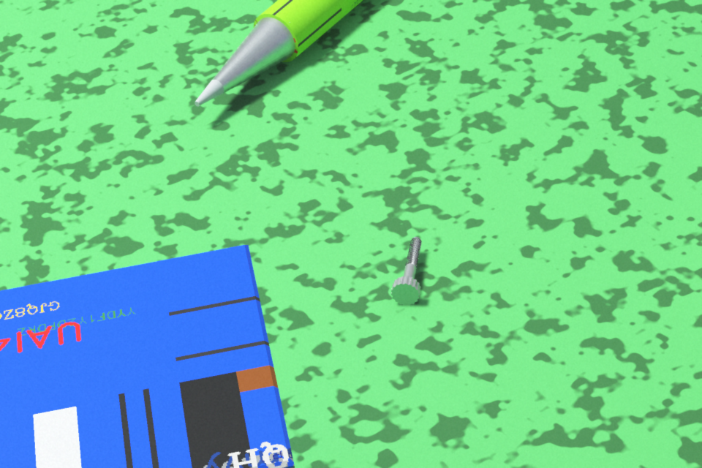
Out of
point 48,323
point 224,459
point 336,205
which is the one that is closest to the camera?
point 224,459

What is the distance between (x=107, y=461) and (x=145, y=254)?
0.554 ft

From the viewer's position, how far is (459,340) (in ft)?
1.62

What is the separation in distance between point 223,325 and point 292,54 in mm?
212

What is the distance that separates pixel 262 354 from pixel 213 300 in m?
0.02

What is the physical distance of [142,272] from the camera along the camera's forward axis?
41.4 cm

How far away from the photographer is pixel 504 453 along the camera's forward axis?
1.511ft

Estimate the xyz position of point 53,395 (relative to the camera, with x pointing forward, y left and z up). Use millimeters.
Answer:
(386, 57, -31)

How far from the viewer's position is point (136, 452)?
371 millimetres

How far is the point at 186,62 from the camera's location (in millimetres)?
607

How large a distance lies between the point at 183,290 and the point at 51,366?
0.03 metres

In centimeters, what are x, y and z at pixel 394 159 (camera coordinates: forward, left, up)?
(55.6, -1.2, 2.1)

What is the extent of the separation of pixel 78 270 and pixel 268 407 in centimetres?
16.7

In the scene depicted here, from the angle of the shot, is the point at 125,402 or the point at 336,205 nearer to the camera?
the point at 125,402

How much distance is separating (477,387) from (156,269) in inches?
3.95

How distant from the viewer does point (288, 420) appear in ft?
1.56

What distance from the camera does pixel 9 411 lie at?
1.259 feet

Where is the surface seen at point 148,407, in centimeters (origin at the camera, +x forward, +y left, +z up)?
(38.0, 3.8, -3.3)

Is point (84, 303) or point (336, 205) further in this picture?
point (336, 205)

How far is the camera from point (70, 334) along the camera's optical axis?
0.40 meters

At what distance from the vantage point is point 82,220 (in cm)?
54.9

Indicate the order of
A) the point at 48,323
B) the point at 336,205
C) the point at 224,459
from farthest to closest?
the point at 336,205 → the point at 48,323 → the point at 224,459
